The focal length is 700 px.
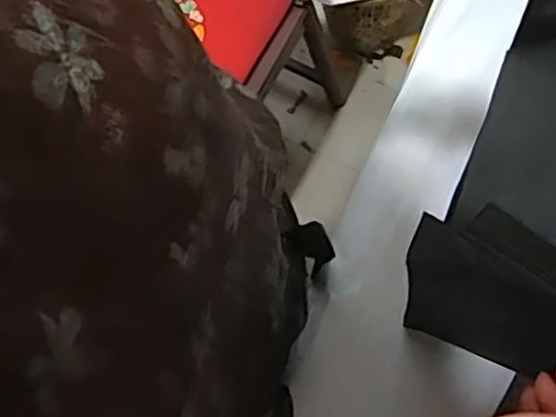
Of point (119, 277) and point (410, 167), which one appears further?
point (410, 167)

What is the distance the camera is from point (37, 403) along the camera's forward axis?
22.7cm

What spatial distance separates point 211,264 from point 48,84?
11.7 cm

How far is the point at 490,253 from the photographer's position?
37.4cm

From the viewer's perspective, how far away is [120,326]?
0.845 feet

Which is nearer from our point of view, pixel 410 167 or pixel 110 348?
pixel 110 348

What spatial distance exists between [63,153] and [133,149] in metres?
0.028

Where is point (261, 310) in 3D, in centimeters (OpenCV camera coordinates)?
(-0.8, 6.0, 41.6)

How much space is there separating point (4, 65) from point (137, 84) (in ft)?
0.161

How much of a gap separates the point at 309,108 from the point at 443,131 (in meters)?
0.774

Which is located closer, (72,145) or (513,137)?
(72,145)

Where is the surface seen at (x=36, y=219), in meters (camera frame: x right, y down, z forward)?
(-0.072, 0.003, 0.227)

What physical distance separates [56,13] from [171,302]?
11.4 cm

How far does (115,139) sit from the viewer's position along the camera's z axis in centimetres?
25.0

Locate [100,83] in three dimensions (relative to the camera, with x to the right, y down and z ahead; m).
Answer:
(-0.058, -0.043, 0.246)

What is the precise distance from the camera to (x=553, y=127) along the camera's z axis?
42.4cm

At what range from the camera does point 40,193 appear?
0.228m

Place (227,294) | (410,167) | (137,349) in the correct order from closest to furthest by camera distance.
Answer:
(137,349) < (227,294) < (410,167)

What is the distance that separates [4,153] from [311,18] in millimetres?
1077

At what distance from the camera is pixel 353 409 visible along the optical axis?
0.723 m

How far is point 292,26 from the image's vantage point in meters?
1.170

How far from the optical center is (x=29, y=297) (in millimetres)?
225

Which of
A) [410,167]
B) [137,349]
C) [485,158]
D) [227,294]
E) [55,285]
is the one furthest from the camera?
[410,167]
